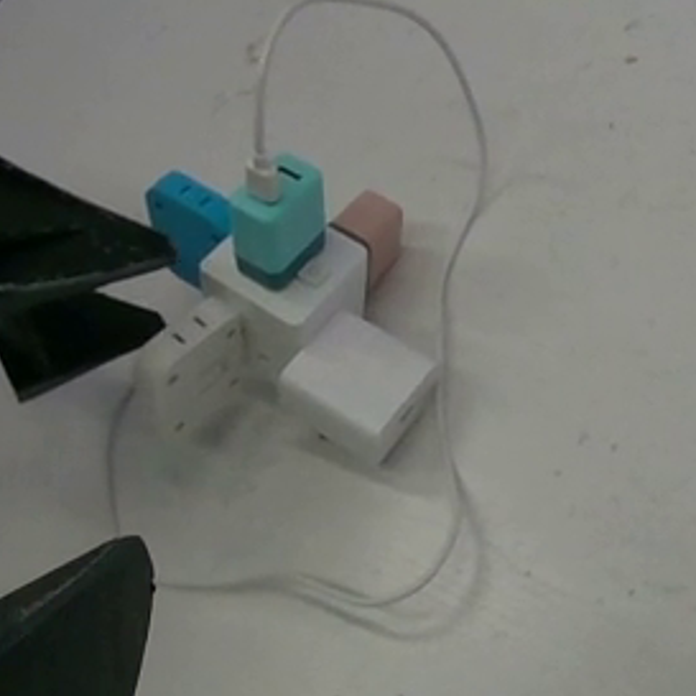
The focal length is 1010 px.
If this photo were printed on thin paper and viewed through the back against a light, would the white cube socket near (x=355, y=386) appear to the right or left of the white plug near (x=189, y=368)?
Left.

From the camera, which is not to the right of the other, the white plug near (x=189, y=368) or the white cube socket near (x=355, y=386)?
The white plug.

